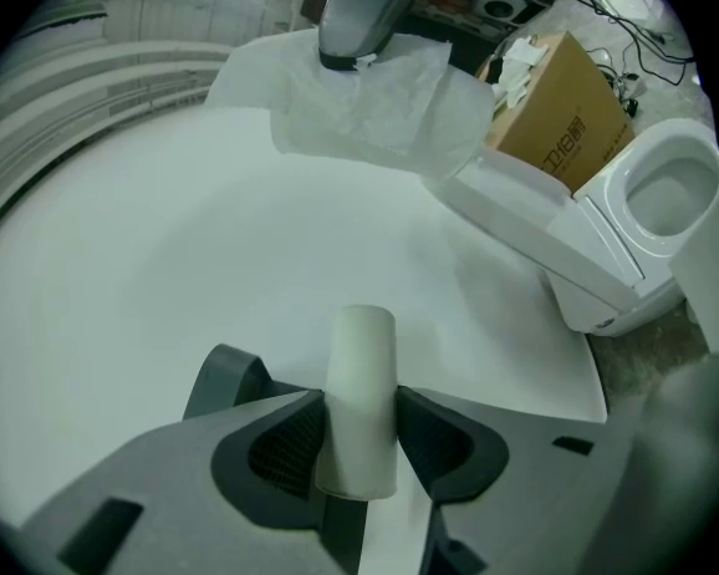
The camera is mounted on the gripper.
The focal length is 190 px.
### Tell which is farther away: the tube @ [361, 390] or pixel [235, 218].
pixel [235, 218]

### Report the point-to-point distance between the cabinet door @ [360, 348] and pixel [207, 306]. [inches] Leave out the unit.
no cabinet door in view

